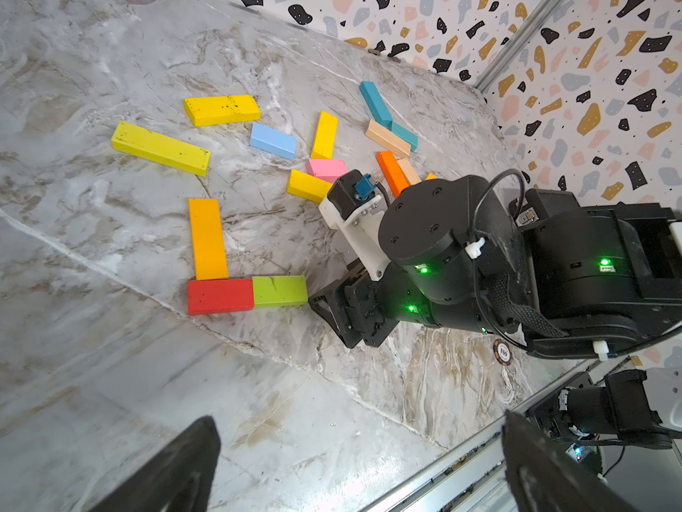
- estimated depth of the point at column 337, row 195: 26.1 cm
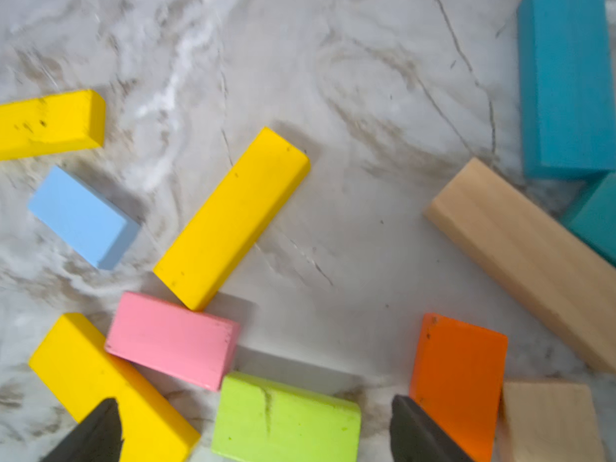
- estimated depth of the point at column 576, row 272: 15.1 cm
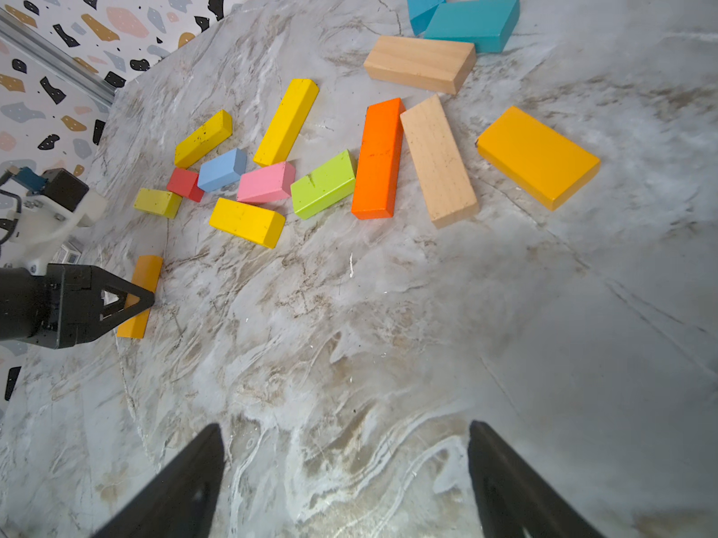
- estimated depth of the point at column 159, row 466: 26.7 cm
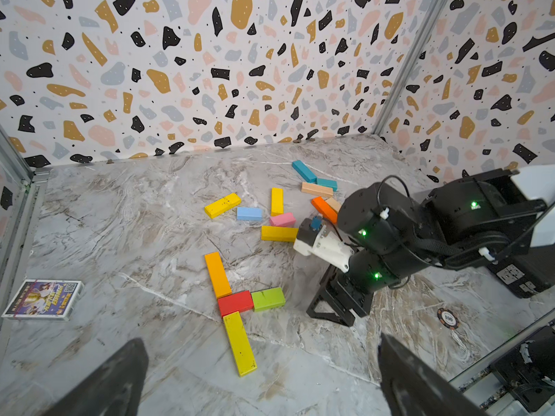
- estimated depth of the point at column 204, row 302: 41.3 cm
